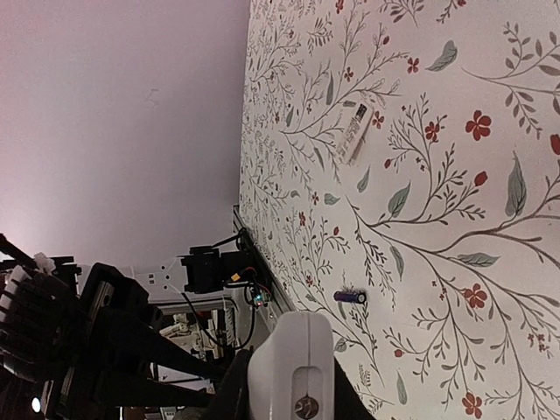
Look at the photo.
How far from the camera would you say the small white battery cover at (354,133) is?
roughly 24.3 cm
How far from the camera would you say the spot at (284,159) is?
roughly 41.4 cm
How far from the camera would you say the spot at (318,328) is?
roughly 6.7 cm
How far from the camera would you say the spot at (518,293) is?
roughly 11.5 cm
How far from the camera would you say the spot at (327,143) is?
roughly 29.7 cm
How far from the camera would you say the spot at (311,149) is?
roughly 33.2 cm
